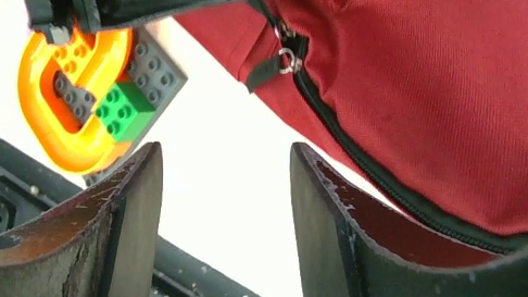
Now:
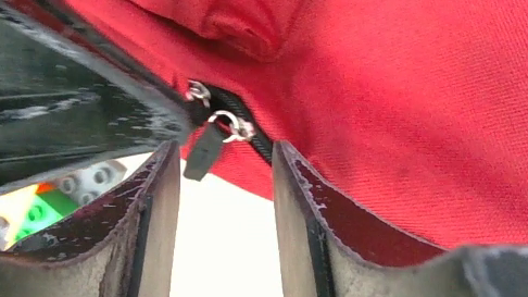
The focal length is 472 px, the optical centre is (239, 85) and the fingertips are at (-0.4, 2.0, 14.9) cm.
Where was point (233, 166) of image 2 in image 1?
[280, 91]
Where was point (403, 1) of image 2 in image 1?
out of view
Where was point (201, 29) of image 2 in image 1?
out of view
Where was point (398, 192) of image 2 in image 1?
[379, 130]
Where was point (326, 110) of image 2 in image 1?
[358, 61]
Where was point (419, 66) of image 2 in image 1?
[439, 39]
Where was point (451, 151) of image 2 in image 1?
[438, 109]
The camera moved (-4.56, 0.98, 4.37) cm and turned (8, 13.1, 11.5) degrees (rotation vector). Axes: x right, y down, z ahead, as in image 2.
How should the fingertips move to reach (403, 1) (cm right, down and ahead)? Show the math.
Same point in image 1: out of view, so can't triangulate
Depth by eye ≈ 18.2 cm
Right of the camera = (x − centre x) × depth / focal length = (403 − 239) × 18.2 / 472 = 6.3 cm
Down from the camera = (y − centre y) × depth / focal length = (1 − 85) × 18.2 / 472 = -3.2 cm
Offset = (right, down, depth) − fingertips = (6.3, -3.2, 18.2) − (-0.4, 2.0, 14.9) = (6.7, -5.2, 3.3) cm
Would the fingertips close on that exact spot? no
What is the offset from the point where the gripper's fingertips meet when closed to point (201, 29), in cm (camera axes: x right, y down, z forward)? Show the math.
Same point in image 1: out of view, so can't triangulate
Depth by eye ≈ 19.2 cm
Right of the camera = (x − centre x) × depth / focal length = (201 − 239) × 19.2 / 472 = -1.5 cm
Down from the camera = (y − centre y) × depth / focal length = (29 − 85) × 19.2 / 472 = -2.3 cm
Offset = (right, down, depth) − fingertips = (-1.5, -2.3, 19.2) − (-0.4, 2.0, 14.9) = (-1.1, -4.3, 4.3) cm
Would the fingertips close on that exact spot? no
